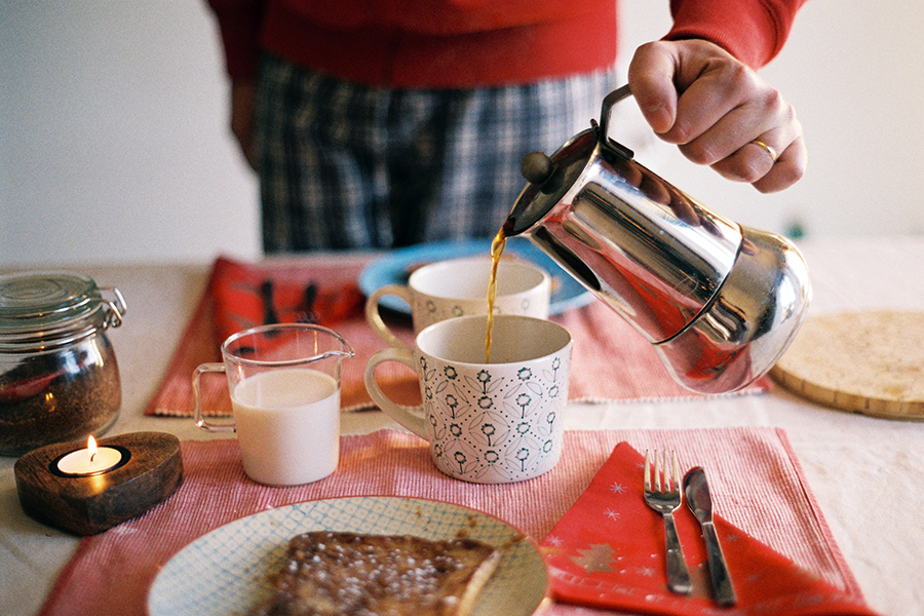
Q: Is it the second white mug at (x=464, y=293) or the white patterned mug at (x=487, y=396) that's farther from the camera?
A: second white mug
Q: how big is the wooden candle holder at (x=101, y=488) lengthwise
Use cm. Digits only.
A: 9.1
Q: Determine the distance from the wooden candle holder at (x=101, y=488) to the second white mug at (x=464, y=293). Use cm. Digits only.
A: 30.5
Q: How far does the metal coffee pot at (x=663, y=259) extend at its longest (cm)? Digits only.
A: 17.9
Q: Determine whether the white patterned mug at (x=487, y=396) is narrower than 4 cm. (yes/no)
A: no
